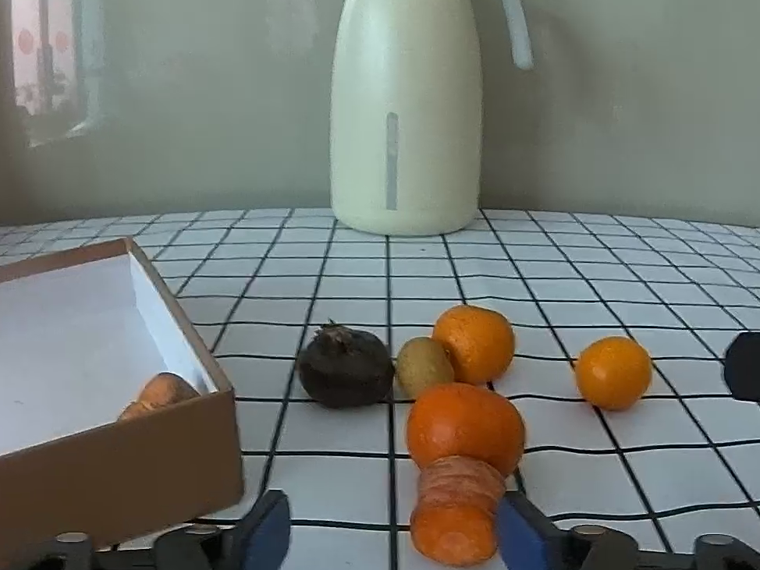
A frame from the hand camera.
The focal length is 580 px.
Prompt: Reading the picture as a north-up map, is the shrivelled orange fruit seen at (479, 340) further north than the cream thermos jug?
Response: No.

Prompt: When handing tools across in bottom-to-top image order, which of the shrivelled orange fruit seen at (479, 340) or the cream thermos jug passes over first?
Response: The shrivelled orange fruit.

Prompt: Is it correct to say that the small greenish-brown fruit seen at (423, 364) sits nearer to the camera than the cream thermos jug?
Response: Yes.

